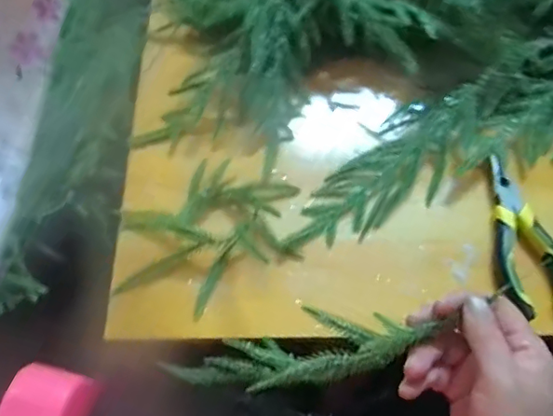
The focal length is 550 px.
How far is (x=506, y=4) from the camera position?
52.6 cm

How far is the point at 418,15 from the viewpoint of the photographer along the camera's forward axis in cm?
49.2

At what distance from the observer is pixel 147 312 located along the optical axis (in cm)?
43.0

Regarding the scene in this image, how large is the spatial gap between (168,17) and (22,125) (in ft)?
1.17

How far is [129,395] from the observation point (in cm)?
44.3

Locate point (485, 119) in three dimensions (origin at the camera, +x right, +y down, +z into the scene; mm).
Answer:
(192, -81, 502)

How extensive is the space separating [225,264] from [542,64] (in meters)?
0.35

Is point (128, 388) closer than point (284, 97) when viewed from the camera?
Yes

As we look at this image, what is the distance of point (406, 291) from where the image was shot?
433 mm

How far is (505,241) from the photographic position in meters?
0.44

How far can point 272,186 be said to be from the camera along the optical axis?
1.586 ft

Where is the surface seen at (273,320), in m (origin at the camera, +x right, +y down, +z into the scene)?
(-0.003, 0.089, 0.432)

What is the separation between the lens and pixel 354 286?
17.32 inches

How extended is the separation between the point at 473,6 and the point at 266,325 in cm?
31.3

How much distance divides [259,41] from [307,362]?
27.5 cm

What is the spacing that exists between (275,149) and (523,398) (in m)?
0.29

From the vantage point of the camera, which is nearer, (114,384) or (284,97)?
(114,384)

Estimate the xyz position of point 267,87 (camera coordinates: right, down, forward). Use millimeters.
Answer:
(-8, -109, 491)

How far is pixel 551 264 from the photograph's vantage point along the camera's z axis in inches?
17.26

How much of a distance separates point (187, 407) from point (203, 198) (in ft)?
0.56
